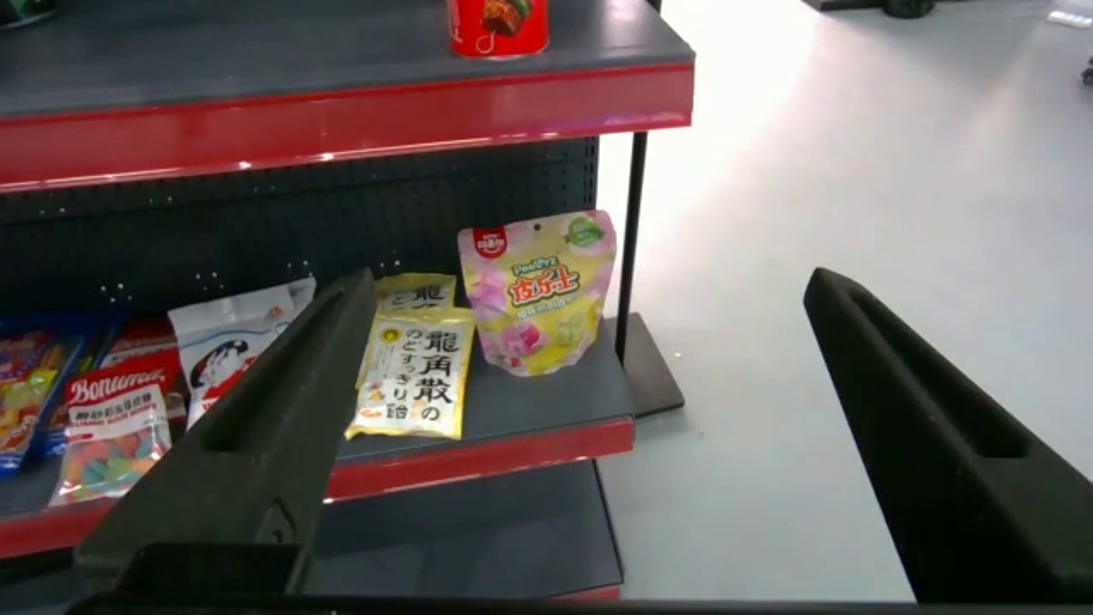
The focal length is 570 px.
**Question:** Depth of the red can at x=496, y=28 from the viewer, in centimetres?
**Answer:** 34.6 centimetres from the camera.

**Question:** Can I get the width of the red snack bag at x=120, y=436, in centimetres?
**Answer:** About 11.4 centimetres across.

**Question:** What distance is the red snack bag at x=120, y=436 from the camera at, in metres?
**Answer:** Its depth is about 0.630 metres.

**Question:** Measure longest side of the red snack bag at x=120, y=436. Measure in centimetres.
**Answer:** It's 16.1 centimetres long.

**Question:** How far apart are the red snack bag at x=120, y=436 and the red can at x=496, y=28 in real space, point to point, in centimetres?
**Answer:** Looks like 61.7 centimetres.

